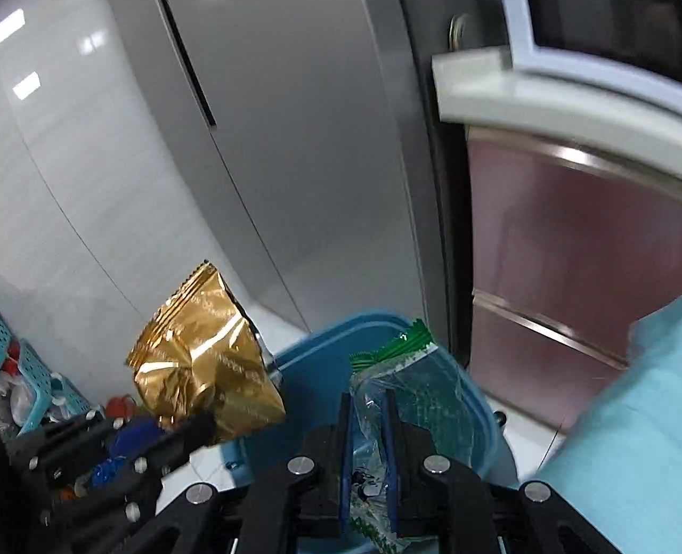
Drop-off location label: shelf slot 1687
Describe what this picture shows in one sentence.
Black robotic grippers hold a shiny gold packet and a clear, green-edged plastic packet around a blue bin, beside a grey cabinet-like appliance and pink drawers.
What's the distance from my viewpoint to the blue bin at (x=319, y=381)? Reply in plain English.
The distance from the camera to the blue bin at (x=319, y=381) is 0.313 m.
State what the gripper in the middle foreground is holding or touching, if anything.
It is holding a clear plastic packet with green edges.
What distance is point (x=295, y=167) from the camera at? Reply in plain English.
The distance from the camera to point (x=295, y=167) is 0.553 m.
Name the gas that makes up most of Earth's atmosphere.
Nitrogen makes up most of Earth's atmosphere.
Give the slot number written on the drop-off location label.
The slot number is 1687.
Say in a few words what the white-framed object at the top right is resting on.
A white countertop
